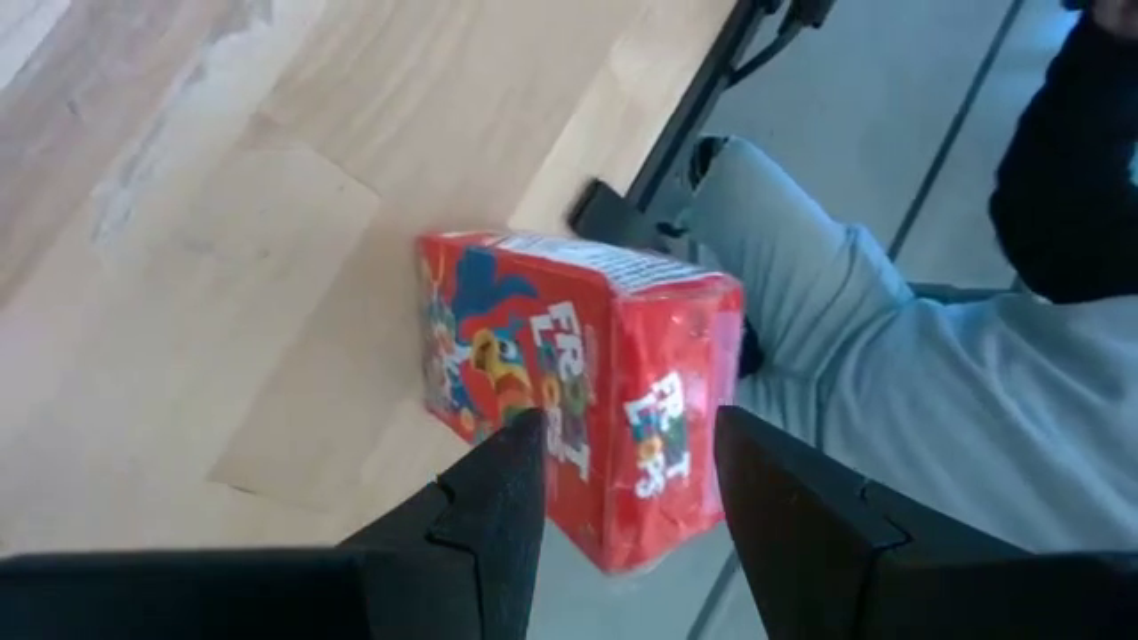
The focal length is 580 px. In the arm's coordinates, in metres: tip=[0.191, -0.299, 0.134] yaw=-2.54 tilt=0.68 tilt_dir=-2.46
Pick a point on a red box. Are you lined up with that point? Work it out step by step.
Red box: pixel (578, 328)
Where the gripper would land if it went straight down: (366, 290)
Gap right in the image ≈ 0.020 m
Gap up in the image ≈ 0.006 m, after correcting for the viewing angle (in raw pixels, the point is below the landing spot)
Image right, in the arm's axes = (cos(yaw), sin(yaw)) = (cos(-2.54), sin(-2.54)) = (-0.824, -0.566)
Image up, in the arm's axes = (-sin(yaw), cos(yaw)) = (0.566, -0.824)
Move = gap right * image right + gap up * image up = 0.020 * (-0.824, -0.566) + 0.006 * (0.566, -0.824) = (-0.013, -0.016) m
New position = tip + move = (0.191, -0.299) + (-0.013, -0.016) = (0.178, -0.315) m
Length of the move = sqrt((-0.013)^2 + (-0.016)^2) = 0.021 m
Lined up (within 0.02 m)? 0.021 >= 0.02, so no
